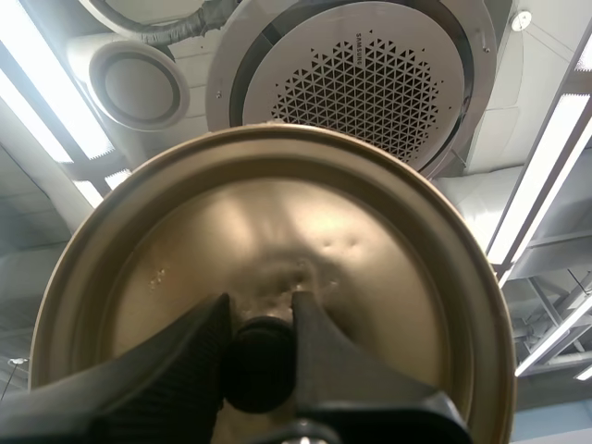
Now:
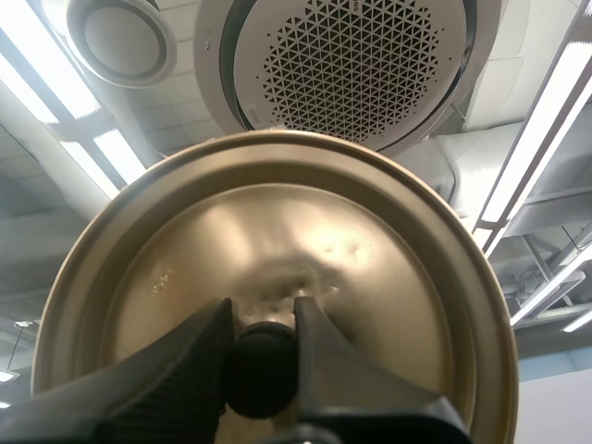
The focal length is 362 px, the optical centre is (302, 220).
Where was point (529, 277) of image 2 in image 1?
[537, 321]
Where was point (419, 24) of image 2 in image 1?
[419, 76]
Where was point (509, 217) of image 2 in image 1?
[513, 260]
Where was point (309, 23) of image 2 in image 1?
[315, 75]
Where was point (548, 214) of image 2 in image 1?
[553, 257]
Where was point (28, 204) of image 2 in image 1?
[34, 239]
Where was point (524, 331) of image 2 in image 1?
[535, 378]
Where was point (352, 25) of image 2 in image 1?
[356, 77]
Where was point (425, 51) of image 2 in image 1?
[426, 101]
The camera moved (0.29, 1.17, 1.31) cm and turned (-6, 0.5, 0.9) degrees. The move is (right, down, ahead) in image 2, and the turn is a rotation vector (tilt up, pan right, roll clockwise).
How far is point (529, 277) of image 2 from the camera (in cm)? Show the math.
Same point in image 1: (537, 321)
Lens distortion: small
Without the rotation = (537, 321) rotated by (6, -0.5, -0.9) degrees = (529, 277)
Parallax in x = 529 - 529 = 0 px, too small to triangulate
Depth by eye: about 378.5 cm
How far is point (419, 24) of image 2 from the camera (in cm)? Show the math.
Same point in image 1: (419, 76)
Lens distortion: small
Without the rotation = (419, 76) rotated by (6, -0.5, -0.9) degrees = (419, 29)
Parallax in y = 29 - 24 = 5 px, too small to triangulate
Depth by eye: about 105.2 cm
